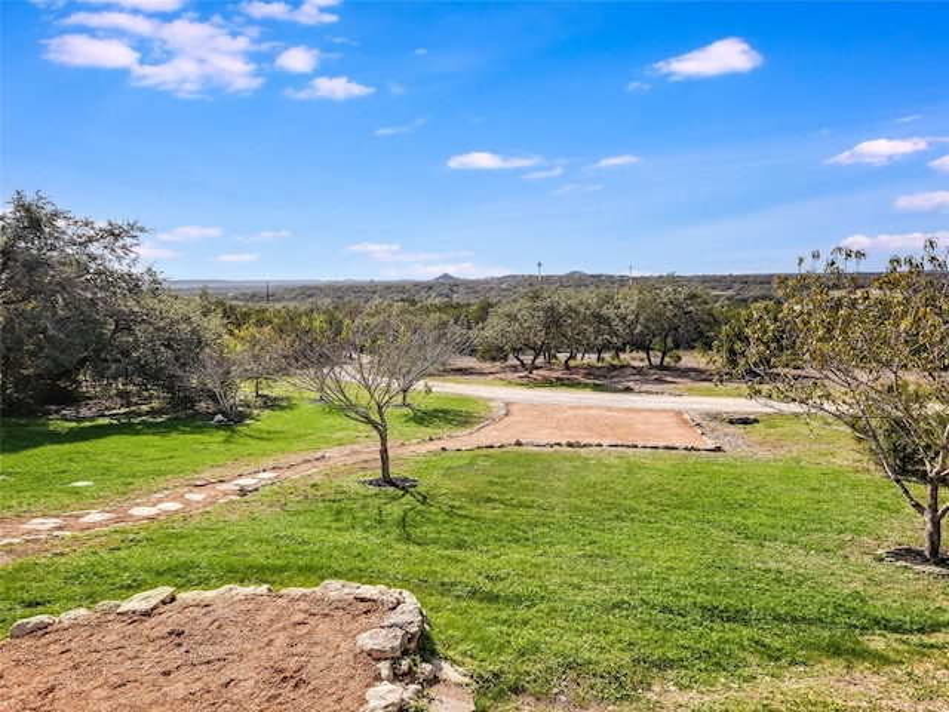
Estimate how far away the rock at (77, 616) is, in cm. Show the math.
Edge pixels: (58, 620), (89, 610)
True span ≈ 38.8 cm
Span in the image = sqrt((89 - 58)^2 + (620 - 610)^2) = 33 px
Focal length ≈ 590 px
Distance = focal length * true span / span in the image = 590 * 38.8 / 33 = 693.7 cm
